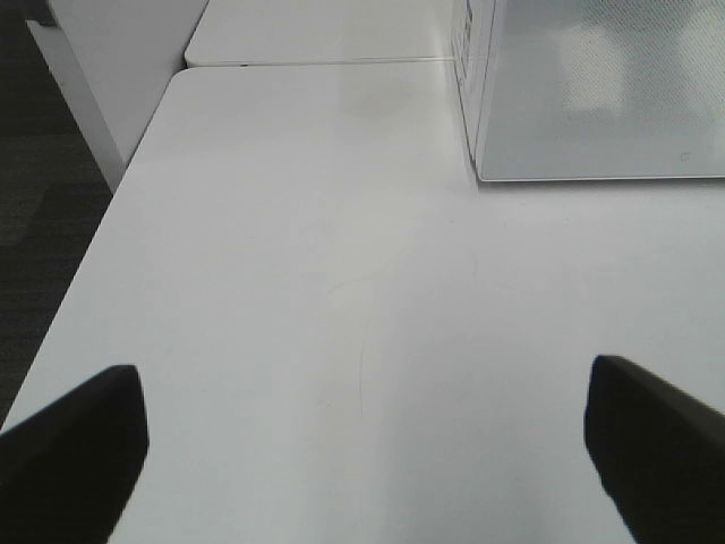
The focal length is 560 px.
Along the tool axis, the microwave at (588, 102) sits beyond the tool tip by 37.0 centimetres.
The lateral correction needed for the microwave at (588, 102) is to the right.
